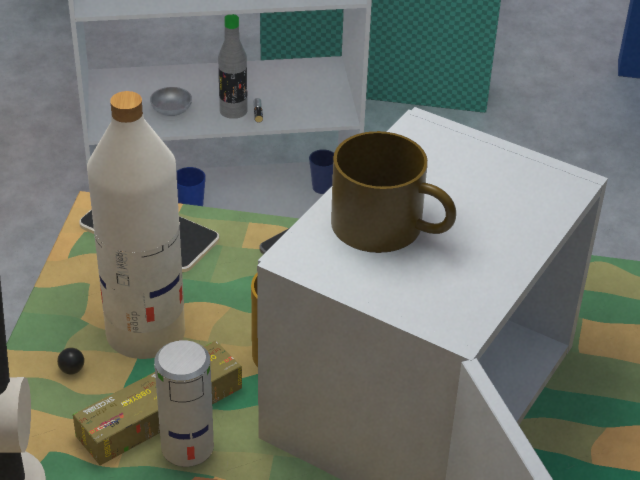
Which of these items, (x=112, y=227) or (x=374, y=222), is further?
(x=112, y=227)

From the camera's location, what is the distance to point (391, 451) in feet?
4.14

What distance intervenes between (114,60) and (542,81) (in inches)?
44.87

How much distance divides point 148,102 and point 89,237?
4.352 ft

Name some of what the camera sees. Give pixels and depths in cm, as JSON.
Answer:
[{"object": "ball", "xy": [70, 361], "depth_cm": 141.1}, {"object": "can", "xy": [184, 402], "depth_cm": 127.1}]

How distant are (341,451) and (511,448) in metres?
0.28

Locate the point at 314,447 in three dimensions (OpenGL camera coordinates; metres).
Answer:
(-0.005, -0.206, -1.325)

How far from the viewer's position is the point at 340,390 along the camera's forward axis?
49.24 inches

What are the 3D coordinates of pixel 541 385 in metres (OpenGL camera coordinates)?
(0.235, -0.155, -1.416)

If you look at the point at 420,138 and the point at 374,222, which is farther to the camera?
the point at 420,138

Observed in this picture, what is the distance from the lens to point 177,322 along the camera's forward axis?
1445 millimetres

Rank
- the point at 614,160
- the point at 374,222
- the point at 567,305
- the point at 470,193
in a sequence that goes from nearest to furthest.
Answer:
the point at 374,222 < the point at 470,193 < the point at 567,305 < the point at 614,160

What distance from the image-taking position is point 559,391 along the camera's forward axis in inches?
56.26

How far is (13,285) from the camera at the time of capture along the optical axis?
9.483 feet

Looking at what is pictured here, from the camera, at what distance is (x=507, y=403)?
4.579 feet

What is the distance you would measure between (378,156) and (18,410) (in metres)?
0.40

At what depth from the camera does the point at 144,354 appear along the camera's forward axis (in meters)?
1.45

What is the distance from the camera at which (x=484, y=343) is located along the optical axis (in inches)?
45.12
